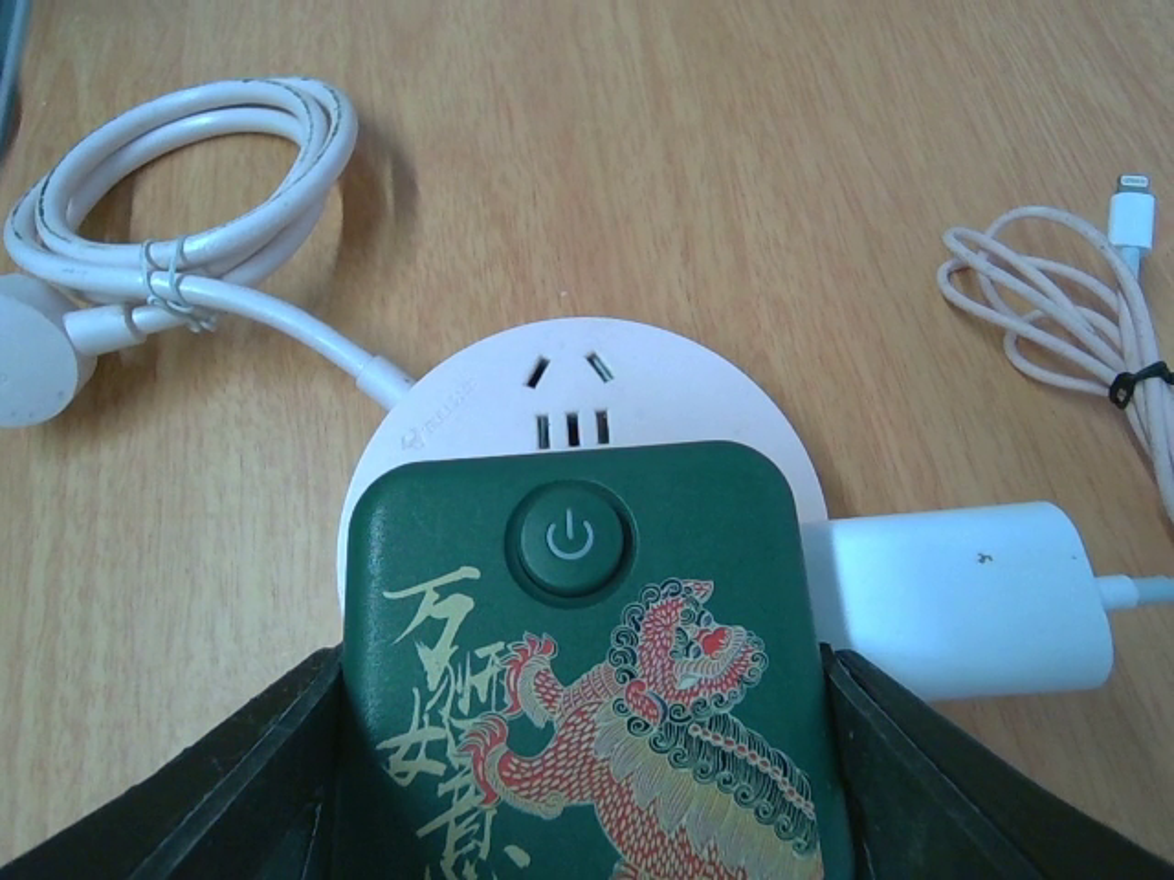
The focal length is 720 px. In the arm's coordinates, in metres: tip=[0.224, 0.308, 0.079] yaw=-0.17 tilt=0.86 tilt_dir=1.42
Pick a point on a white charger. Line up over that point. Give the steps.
White charger: at (963, 602)
Where the gripper would land: (586, 690)
Offset right in the image ≈ 0.051 m
Offset up in the image ≈ 0.012 m
Image right, in the arm's axes = (cos(yaw), sin(yaw)) = (cos(-0.17), sin(-0.17)) = (0.986, -0.169)
Image up, in the arm's axes = (-sin(yaw), cos(yaw)) = (0.169, 0.986)
Move = offset right × image right + offset up × image up = 0.051 × (0.986, -0.169) + 0.012 × (0.169, 0.986) = (0.052, 0.003) m
New position = tip + move = (0.224, 0.308) + (0.052, 0.003) = (0.276, 0.311) m
Distance to move = √(0.052² + 0.003²) = 0.052 m
Lined up already (within 0.02 m)? 0.052 ≥ 0.02, so no
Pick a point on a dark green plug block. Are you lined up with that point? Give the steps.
Dark green plug block: at (587, 681)
Where the gripper would land: (586, 690)
Offset right in the image ≈ 0.000 m
Offset up in the image ≈ 0.000 m
Image right, in the arm's axes = (cos(yaw), sin(yaw)) = (cos(-0.17), sin(-0.17)) = (0.986, -0.169)
Image up, in the arm's axes = (-sin(yaw), cos(yaw)) = (0.169, 0.986)
Move = offset right × image right + offset up × image up = 0.000 × (0.986, -0.169) + 0.000 × (0.169, 0.986) = (0.000, 0.000) m
New position = tip + move = (0.224, 0.308) + (0.000, 0.000) = (0.224, 0.308) m
Distance to move = √(0.000² + 0.000²) = 0.000 m
Lined up (within 0.02 m)? 0.000 < 0.02, so yes
